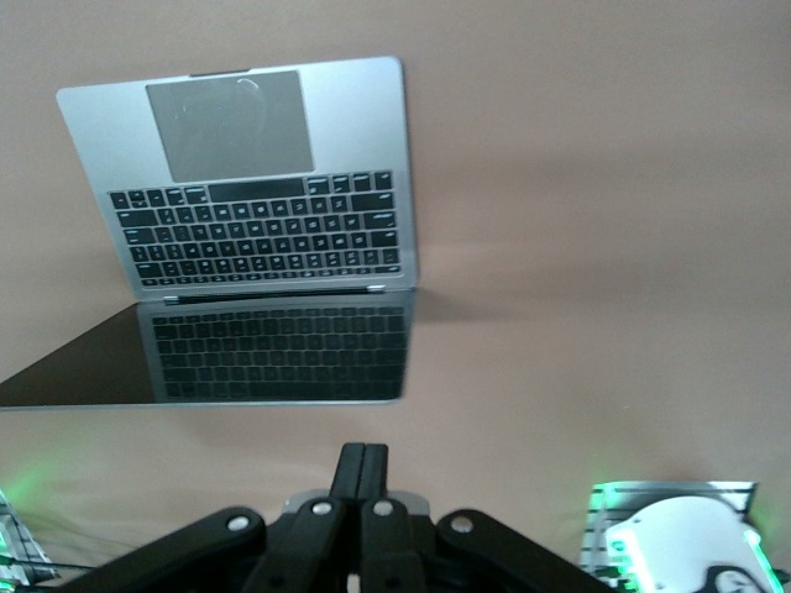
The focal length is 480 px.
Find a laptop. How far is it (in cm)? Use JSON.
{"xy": [251, 188], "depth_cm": 44.4}
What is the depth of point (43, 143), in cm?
44.5
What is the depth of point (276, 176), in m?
0.438
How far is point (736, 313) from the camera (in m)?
0.483
